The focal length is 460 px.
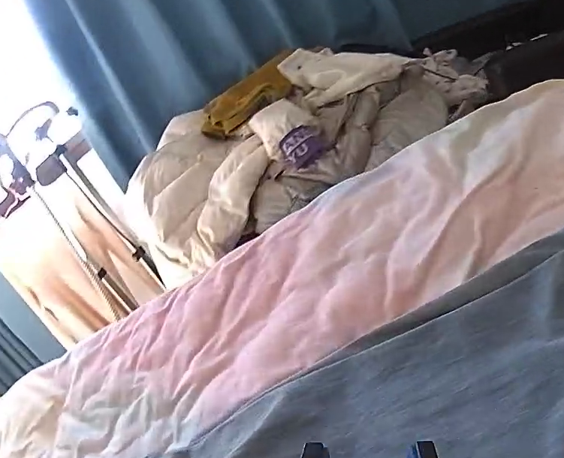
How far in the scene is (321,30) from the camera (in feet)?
4.644

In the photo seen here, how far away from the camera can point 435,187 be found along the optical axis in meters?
0.497

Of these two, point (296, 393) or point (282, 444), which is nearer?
point (282, 444)

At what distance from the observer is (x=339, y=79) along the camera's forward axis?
3.439 ft

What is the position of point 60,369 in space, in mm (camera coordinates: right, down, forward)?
(-344, 189, 619)

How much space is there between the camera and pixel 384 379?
32.2 centimetres

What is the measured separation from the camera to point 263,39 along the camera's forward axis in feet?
4.636

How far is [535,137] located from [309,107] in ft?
2.227

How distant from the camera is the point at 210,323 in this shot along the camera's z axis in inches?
20.62

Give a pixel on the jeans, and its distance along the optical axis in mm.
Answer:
[540,372], 259 mm

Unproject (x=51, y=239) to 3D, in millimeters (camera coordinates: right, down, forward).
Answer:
(-746, -5, 1359)

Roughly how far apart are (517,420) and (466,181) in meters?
0.300

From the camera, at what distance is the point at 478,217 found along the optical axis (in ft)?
1.390

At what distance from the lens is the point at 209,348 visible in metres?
0.495

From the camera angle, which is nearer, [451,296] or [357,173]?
[451,296]

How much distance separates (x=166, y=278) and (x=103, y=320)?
46.4 centimetres

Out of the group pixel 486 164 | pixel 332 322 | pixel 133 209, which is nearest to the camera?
pixel 332 322

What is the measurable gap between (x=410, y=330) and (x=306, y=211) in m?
0.281
